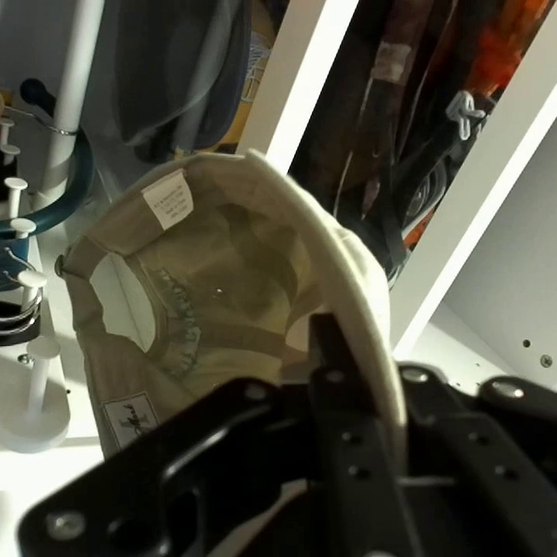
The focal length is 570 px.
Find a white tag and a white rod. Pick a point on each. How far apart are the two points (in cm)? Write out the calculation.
White tag: at (169, 192), depth: about 19.3 cm
White rod: at (86, 22), depth: about 52.0 cm
Gap across the image: about 23.9 cm
Depth gap = 52.0 - 19.3 = 32.7 cm
Distance = sqrt(gap across the image^2 + depth gap^2) = sqrt(23.9^2 + 32.7^2) = 40.5 cm
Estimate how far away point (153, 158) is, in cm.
63.0
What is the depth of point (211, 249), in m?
0.20
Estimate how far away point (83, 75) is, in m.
0.54
